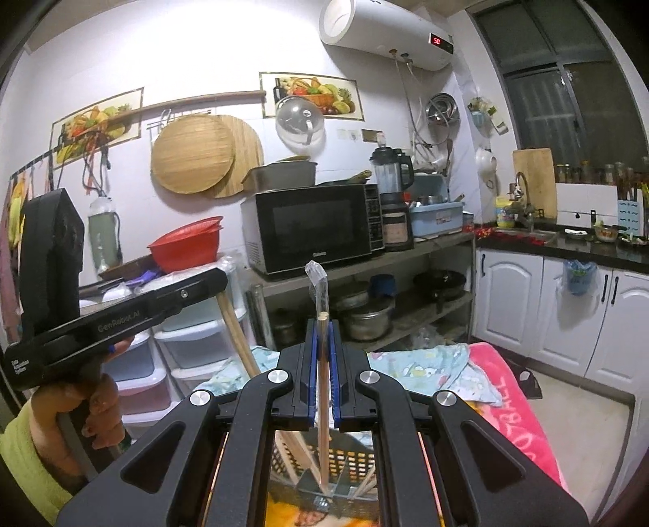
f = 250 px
Say the depth of the spot at (273, 386). Report lengths in metres.
0.073 m
Say the depth of the basket at (348, 462). Report lengths in metres.
0.269 m
Say the depth of the pink blanket at (511, 401). Report lengths in metres.
0.359 m
Say the depth of the spot at (411, 114). Report lengths in metres.
1.318 m
Say the depth of the spot at (486, 383). Report lengths in metres.
0.437 m
Say the depth of the spot at (157, 287). Report lengths in metres.
0.634 m
